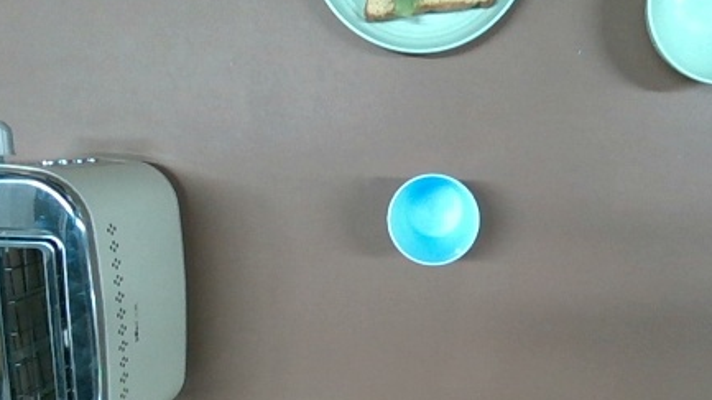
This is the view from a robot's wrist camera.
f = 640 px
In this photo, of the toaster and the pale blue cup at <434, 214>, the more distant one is the pale blue cup.
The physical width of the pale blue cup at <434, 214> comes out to 8.5 cm.
